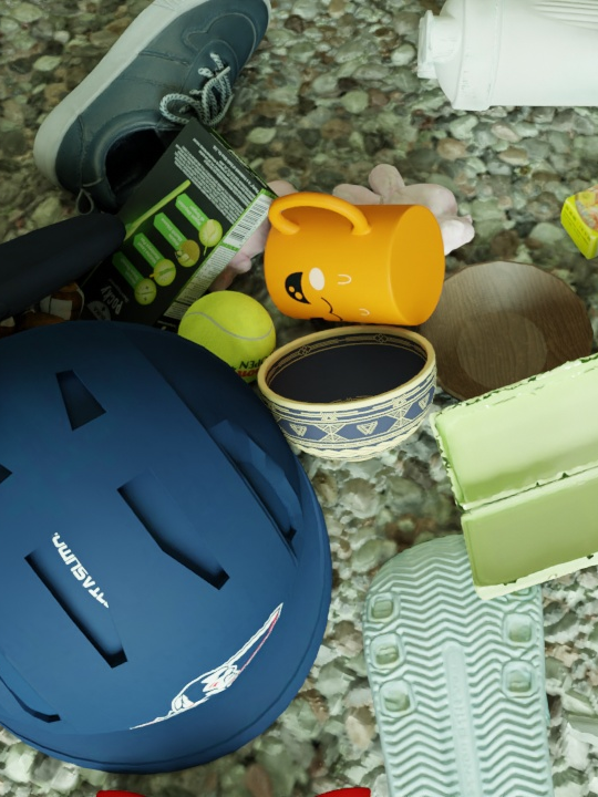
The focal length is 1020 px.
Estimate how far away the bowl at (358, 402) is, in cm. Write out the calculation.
Edges: (256, 384), (437, 384)
True size ≈ 11.6 cm
Size in the image = 437 − 256 = 181 px
Distance from the camera = focal length × true size ÷ size in the image = 1020 × 11.6 ÷ 181 = 65.4 cm
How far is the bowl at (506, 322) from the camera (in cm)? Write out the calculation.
Edges: (434, 352), (581, 298)
True size ≈ 10.6 cm
Size in the image = √((581 − 434)² + (352 − 298)²) = 157 px
Distance from the camera = focal length × true size ÷ size in the image = 1020 × 10.6 ÷ 157 = 68.9 cm
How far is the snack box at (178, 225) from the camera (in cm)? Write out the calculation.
Edges: (224, 143), (82, 316)
True size ≈ 15.5 cm
Size in the image = √((224 − 82)² + (316 − 143)²) = 224 px
Distance from the camera = focal length × true size ÷ size in the image = 1020 × 15.5 ÷ 224 = 70.6 cm
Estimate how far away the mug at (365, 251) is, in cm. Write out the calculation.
Edges: (263, 259), (444, 259)
True size ≈ 11.9 cm
Size in the image = 444 − 263 = 181 px
Distance from the camera = focal length × true size ÷ size in the image = 1020 × 11.9 ÷ 181 = 67.1 cm
